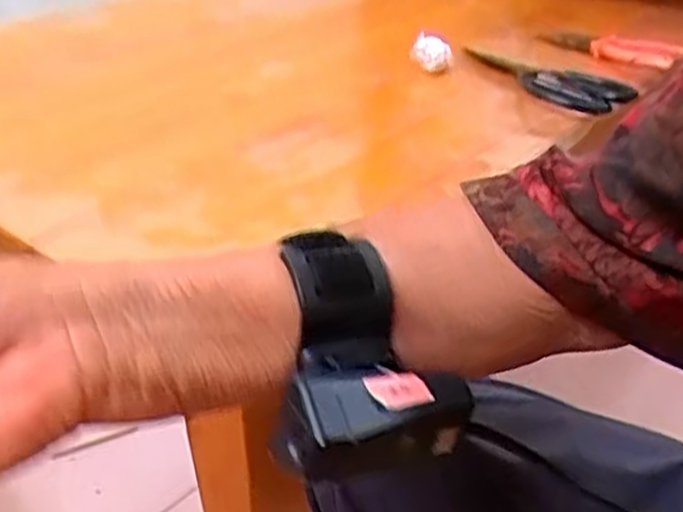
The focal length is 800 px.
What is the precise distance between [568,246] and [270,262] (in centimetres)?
11.2

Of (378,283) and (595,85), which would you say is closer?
(378,283)

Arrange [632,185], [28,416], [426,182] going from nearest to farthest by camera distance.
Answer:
1. [28,416]
2. [632,185]
3. [426,182]

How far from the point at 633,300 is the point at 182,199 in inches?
13.92

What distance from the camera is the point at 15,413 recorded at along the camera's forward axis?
25.4cm

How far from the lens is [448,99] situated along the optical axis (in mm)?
682

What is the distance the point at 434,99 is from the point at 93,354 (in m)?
0.49

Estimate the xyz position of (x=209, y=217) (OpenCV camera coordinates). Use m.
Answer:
(-0.093, -0.027, 0.567)

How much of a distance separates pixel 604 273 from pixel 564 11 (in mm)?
610

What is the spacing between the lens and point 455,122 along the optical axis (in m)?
0.65

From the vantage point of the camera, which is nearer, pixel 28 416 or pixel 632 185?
pixel 28 416

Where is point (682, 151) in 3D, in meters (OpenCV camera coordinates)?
(0.114, -0.035, 0.263)

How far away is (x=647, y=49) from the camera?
711 millimetres

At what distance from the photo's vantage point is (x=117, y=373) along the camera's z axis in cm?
26.4

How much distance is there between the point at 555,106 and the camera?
65.5 cm

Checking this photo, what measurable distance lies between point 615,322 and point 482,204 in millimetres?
70

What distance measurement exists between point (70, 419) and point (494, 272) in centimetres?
16.2

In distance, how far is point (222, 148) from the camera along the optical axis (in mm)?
605

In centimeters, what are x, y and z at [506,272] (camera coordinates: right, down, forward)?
(6.5, 0.6, 31.3)

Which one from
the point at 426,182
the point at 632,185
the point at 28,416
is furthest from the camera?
the point at 426,182

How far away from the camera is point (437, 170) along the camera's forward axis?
60.9cm

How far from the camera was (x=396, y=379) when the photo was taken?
279mm

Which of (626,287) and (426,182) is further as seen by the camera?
(426,182)
